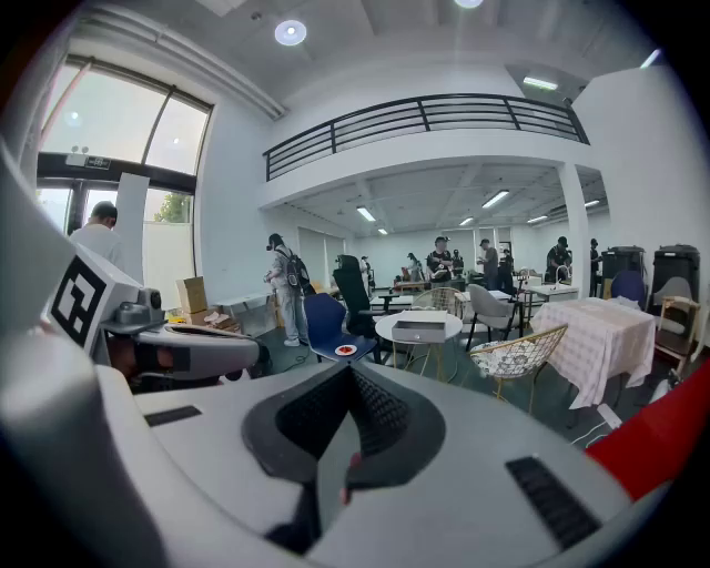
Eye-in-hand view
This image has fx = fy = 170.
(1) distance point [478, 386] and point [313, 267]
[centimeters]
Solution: Close to 439.9 cm.
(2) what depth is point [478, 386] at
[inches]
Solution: Its depth is about 42.0 in.
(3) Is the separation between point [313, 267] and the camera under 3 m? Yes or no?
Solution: No.
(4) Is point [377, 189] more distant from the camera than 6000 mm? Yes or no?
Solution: No.
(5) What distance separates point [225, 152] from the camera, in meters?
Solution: Approximately 2.044 m.
